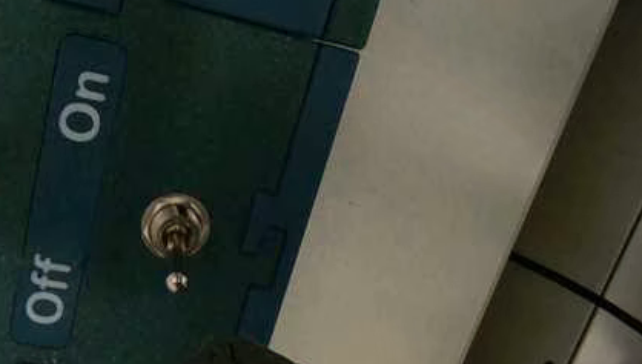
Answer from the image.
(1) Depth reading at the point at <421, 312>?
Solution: The depth is 0.296 m.
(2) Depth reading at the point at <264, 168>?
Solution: The depth is 0.164 m.
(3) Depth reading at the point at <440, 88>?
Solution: The depth is 0.269 m.
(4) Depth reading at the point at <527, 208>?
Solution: The depth is 0.296 m.
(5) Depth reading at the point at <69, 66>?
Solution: The depth is 0.143 m.
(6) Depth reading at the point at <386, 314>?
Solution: The depth is 0.291 m.
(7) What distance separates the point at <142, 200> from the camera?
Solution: It's about 0.157 m away.
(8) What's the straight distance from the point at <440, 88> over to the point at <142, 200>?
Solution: approx 0.147 m
